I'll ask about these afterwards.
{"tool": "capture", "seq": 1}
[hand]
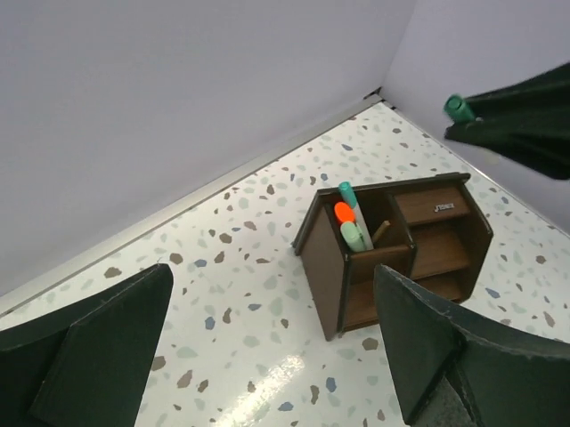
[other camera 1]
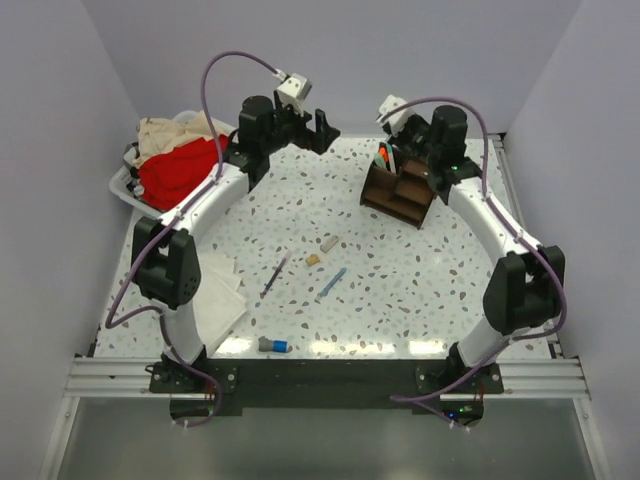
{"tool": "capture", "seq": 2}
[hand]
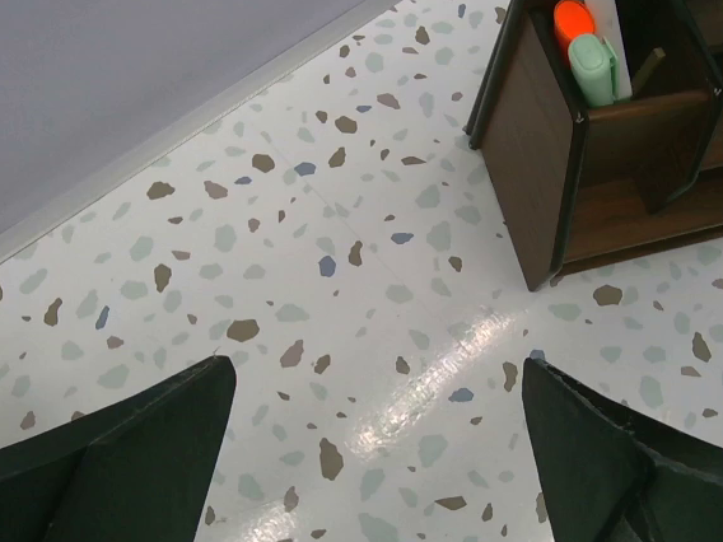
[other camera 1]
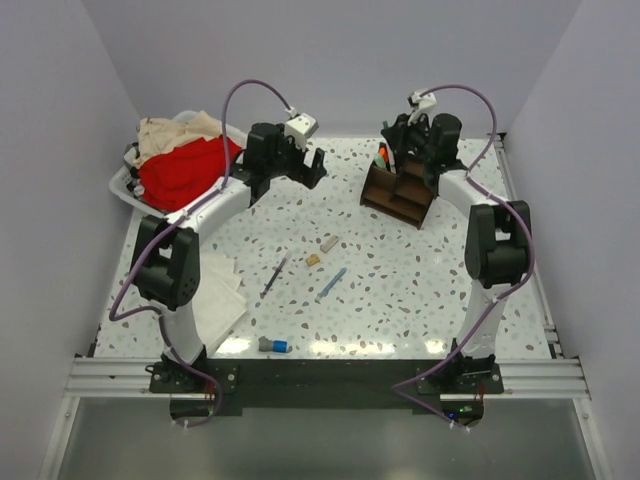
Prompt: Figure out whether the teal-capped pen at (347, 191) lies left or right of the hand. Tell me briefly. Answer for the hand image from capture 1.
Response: For the teal-capped pen at (347, 191), it's right.

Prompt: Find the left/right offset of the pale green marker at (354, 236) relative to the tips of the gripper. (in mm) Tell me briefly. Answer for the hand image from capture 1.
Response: Roughly 69 millimeters right for the pale green marker at (354, 236).

